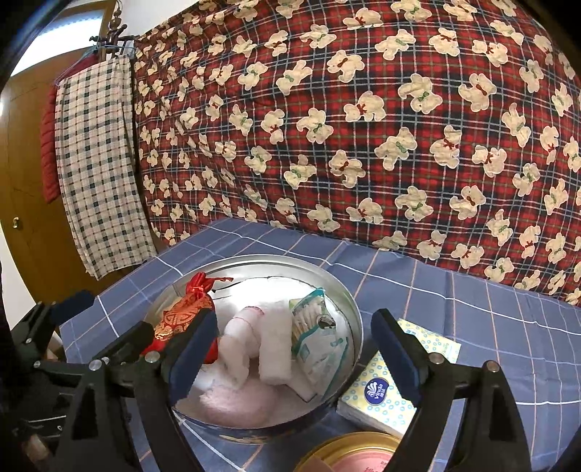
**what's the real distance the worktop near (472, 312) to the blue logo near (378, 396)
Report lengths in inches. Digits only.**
10.5

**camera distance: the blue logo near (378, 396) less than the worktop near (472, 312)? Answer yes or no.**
yes

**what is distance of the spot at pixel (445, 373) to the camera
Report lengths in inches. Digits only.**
2.3

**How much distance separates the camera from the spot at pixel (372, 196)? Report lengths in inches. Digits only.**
15.9

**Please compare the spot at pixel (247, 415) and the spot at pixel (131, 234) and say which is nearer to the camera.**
spot at pixel (247, 415)

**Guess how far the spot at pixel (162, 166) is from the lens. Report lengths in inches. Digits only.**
27.8

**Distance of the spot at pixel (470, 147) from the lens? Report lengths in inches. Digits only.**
10.2

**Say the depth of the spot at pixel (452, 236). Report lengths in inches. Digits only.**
14.3

